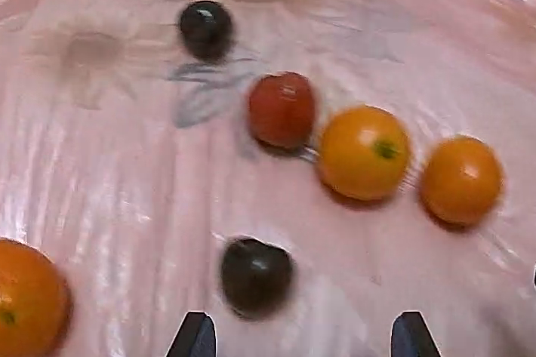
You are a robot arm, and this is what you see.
Operator: If the robot clears objects from right to left in the image, which does it pick first, the small dark fruit near 257,273 or the orange near 9,296?
Robot: the small dark fruit
Operator: Which of the small dark fruit near 257,273 or the orange near 9,296 would come nearer the other if slid rightward in the camera's view?
Robot: the orange
